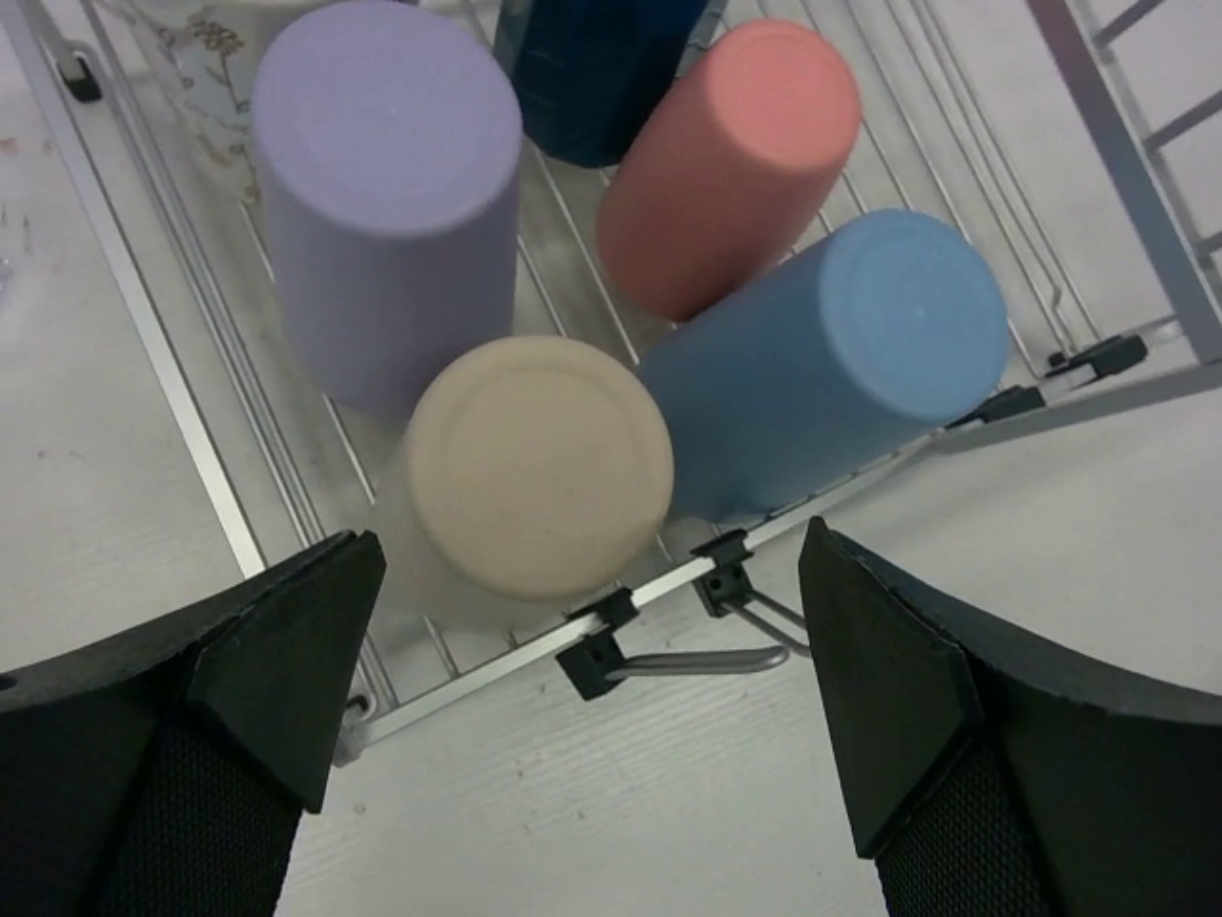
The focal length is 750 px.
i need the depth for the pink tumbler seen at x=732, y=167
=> 22.6 cm
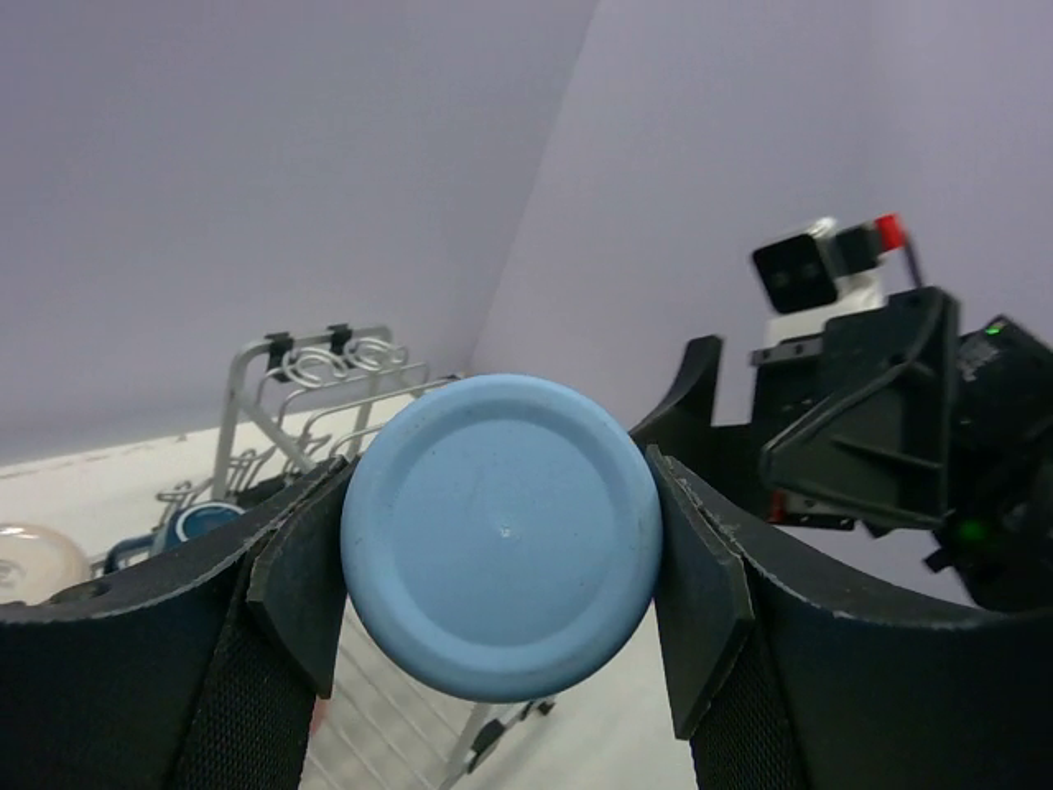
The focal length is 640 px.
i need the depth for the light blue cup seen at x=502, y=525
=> 11.5 cm
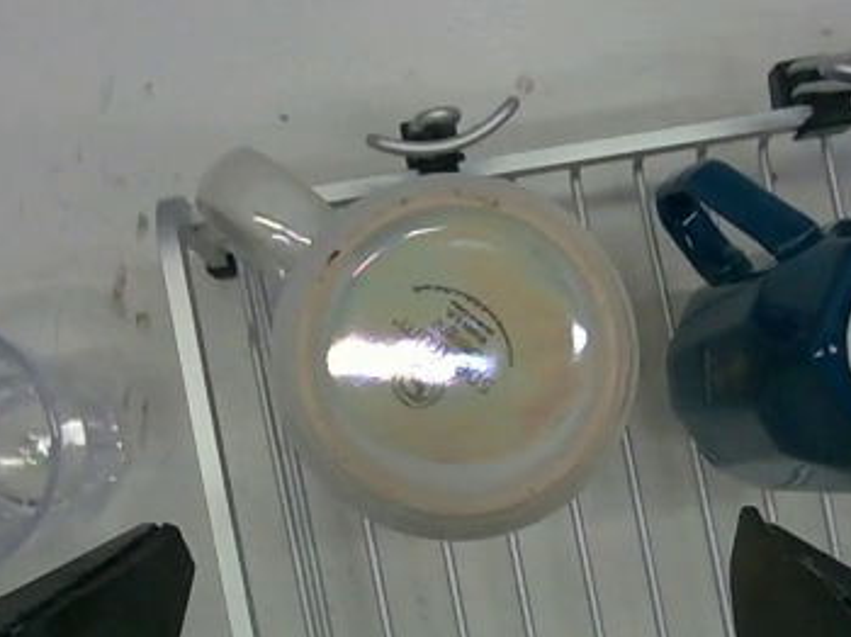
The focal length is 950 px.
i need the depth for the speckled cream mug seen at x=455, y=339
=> 21.8 cm
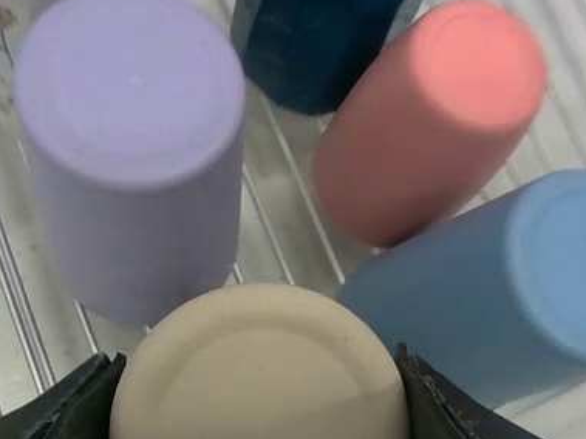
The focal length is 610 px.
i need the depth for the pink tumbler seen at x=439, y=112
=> 20.4 cm
